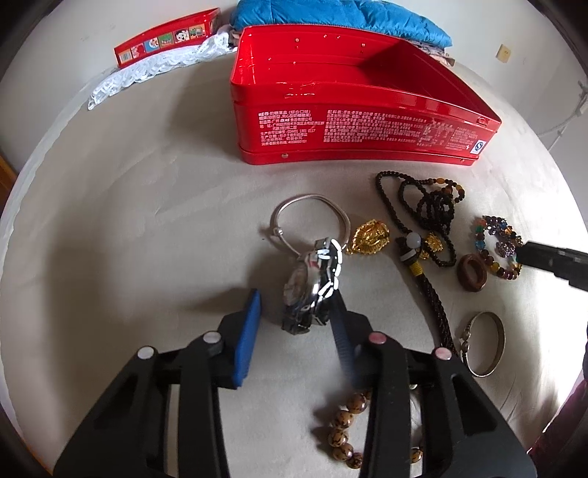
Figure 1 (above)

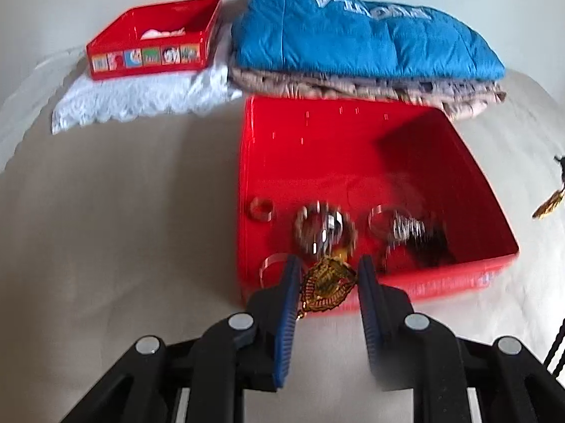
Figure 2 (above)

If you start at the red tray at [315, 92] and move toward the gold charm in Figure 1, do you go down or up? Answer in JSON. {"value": "down"}
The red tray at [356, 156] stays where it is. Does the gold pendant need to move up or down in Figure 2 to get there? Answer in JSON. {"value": "up"}
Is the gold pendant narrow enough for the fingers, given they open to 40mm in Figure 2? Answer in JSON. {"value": true}
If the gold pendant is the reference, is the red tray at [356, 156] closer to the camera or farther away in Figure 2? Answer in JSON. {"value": "farther"}
